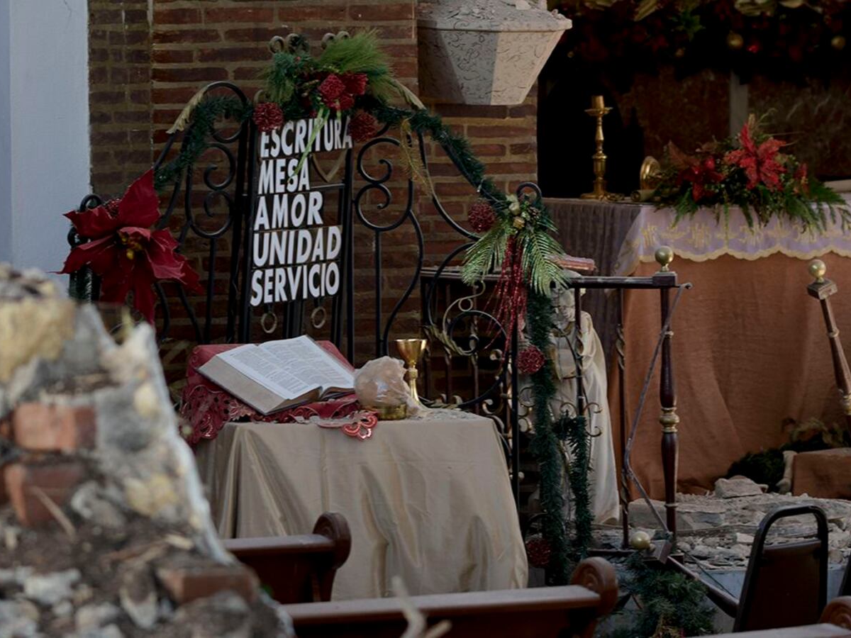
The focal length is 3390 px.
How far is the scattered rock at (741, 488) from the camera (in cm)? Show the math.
Endpoints: (713, 492), (763, 487)
Real size ≈ 19.0 cm
Apparent size = √((763 - 713)² + (492 - 487)²) = 50 px
Depth = focal length · real size / apparent size = 3390 · 19.0 / 50 = 1288.2 cm
